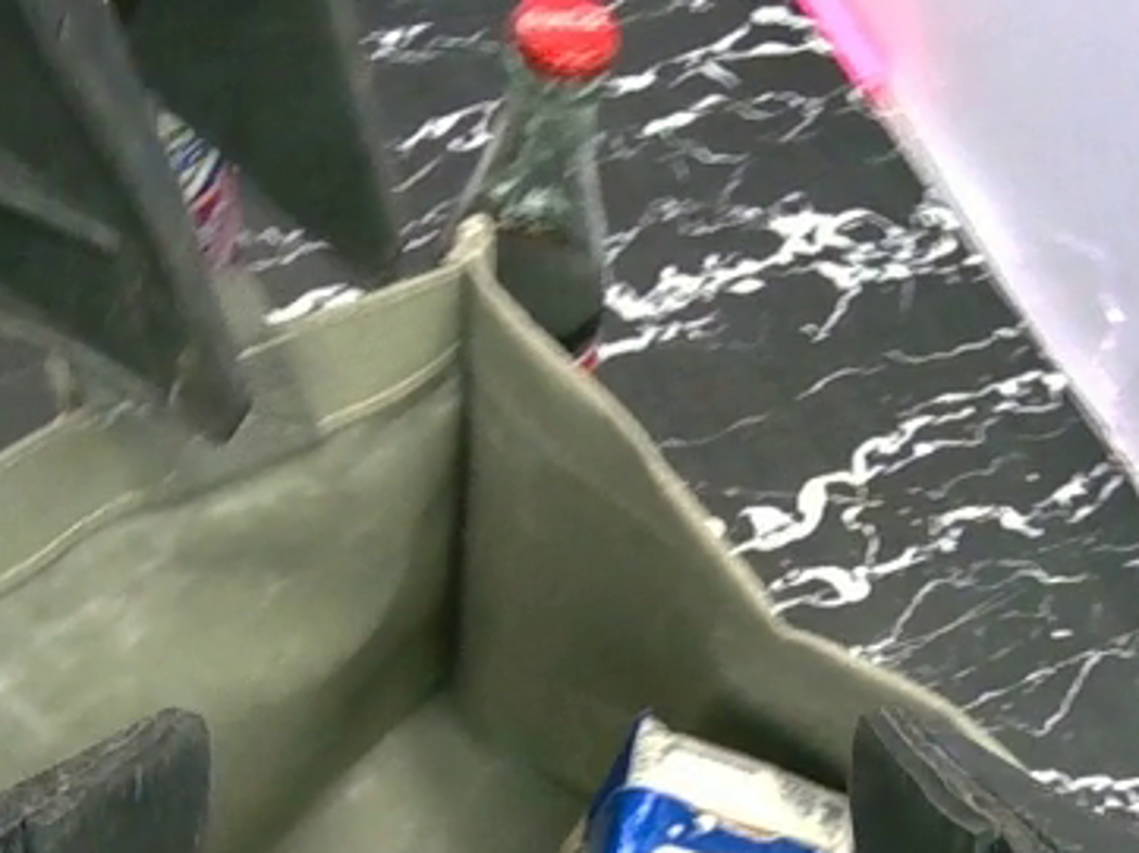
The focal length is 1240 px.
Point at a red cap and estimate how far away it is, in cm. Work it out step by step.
Position in the image: (567, 29)
Edge pixels: (514, 33), (618, 33)
Span in pixels = 618 − 514 = 104 px
True span ≈ 2.7 cm
Distance = focal length × true span / span in pixels = 1240 × 2.7 / 104 = 32.2 cm
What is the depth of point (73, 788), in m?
0.111
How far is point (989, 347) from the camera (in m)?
0.663
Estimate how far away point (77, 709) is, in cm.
27.8
